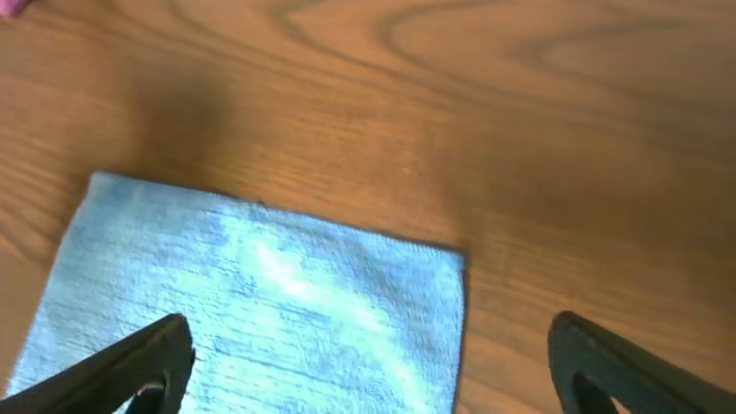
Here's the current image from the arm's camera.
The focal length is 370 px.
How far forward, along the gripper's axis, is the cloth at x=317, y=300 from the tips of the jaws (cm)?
Something like 12.1 centimetres.
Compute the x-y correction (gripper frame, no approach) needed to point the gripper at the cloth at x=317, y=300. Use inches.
The gripper should go 1.2 inches left and 3.3 inches down.
